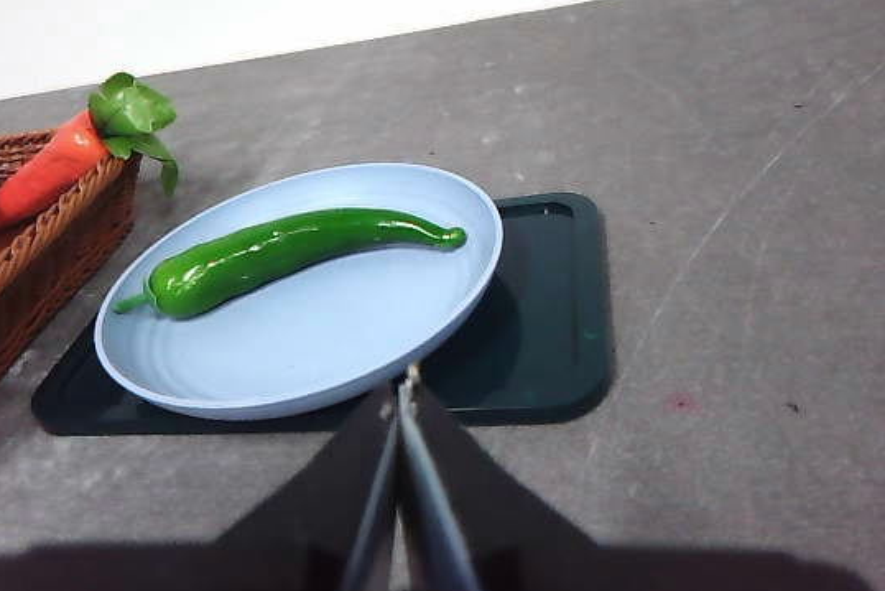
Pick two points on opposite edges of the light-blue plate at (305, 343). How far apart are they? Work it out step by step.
Actual span ~ 18.9 cm
Edge pixels: (102, 364), (500, 222)
Span in the image = sqrt((500 - 102)**2 + (364 - 222)**2) = 423 px
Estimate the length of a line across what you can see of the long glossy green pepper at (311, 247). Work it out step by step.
Actual span ~ 14.6 cm
Edge pixels: (141, 291), (423, 219)
Span in the image = sqrt((423 - 141)**2 + (291 - 219)**2) = 291 px
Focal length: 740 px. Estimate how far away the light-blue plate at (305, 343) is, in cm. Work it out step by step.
Depth = focal length * actual span / span in the image = 740 * 18.9 / 423 = 33.1 cm
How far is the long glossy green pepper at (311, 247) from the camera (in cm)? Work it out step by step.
Depth = focal length * actual span / span in the image = 740 * 14.6 / 291 = 37.1 cm
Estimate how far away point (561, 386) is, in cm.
28.9
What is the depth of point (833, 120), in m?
0.417
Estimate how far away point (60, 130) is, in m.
0.465
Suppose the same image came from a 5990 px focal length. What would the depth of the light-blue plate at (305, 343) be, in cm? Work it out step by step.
Depth = focal length * actual span / span in the image = 5990 * 18.9 / 423 = 267.6 cm
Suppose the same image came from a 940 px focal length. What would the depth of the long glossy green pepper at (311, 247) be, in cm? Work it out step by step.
Depth = focal length * actual span / span in the image = 940 * 14.6 / 291 = 47.2 cm
